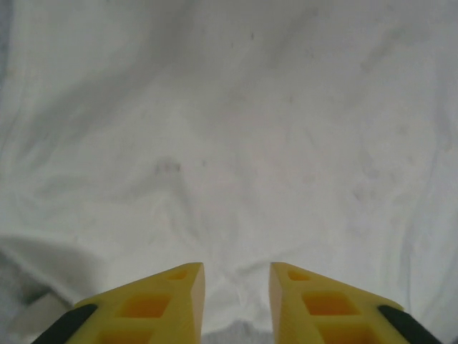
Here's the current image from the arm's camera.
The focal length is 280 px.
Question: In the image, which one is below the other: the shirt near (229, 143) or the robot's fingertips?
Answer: the robot's fingertips

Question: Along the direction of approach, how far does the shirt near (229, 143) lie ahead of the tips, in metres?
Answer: 0.096 m

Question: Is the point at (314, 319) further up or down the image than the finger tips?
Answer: down

